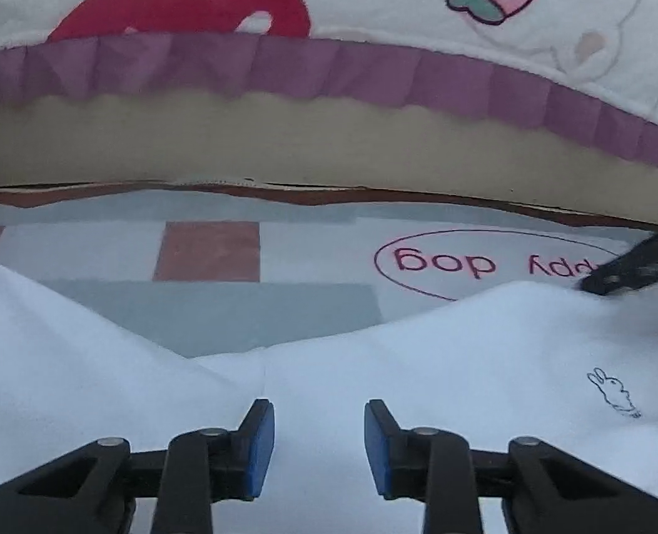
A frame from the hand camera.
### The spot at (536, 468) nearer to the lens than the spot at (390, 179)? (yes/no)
Yes

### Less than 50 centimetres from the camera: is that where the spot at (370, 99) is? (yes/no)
Yes

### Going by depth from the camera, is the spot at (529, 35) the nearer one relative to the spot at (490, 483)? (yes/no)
No

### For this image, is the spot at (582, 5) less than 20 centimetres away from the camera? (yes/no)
No

